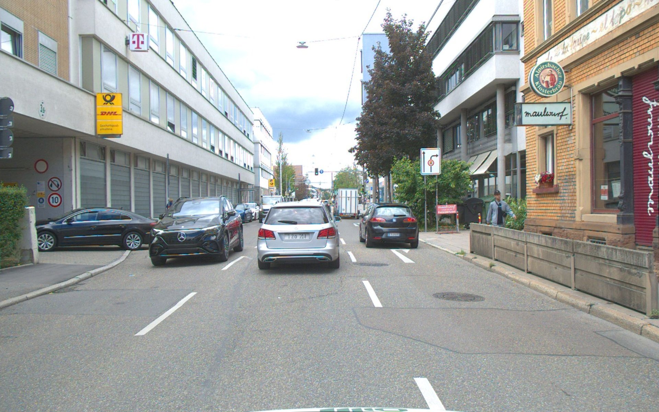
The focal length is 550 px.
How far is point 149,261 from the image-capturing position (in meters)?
15.8

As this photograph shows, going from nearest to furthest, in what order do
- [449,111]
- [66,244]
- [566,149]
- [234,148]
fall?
1. [566,149]
2. [66,244]
3. [449,111]
4. [234,148]

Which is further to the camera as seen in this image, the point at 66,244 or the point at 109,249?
the point at 109,249

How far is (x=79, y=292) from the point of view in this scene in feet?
34.6

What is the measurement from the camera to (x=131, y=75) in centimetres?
2735

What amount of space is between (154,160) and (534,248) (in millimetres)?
27421

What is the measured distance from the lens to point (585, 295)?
28.2 feet

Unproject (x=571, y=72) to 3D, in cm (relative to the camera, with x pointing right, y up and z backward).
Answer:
(556, 289, -1299)

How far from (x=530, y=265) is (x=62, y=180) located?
18.8 metres

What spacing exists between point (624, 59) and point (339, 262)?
6.92 m

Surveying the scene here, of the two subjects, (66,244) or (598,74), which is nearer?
(598,74)

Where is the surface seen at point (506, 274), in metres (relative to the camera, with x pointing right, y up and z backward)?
(3.59, -1.42, -11.58)

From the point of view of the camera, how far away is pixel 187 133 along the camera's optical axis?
39111 millimetres

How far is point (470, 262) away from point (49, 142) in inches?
697

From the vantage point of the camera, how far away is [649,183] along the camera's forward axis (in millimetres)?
10319

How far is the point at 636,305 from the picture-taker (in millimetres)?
7409

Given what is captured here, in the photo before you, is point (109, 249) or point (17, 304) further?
point (109, 249)

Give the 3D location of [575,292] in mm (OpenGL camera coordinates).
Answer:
(3843, -1368, -8866)

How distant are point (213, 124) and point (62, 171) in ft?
85.0

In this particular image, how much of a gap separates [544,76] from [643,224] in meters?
3.99

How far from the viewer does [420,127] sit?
31.6 metres

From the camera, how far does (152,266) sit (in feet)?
47.2

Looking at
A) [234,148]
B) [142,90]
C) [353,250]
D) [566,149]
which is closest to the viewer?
[566,149]
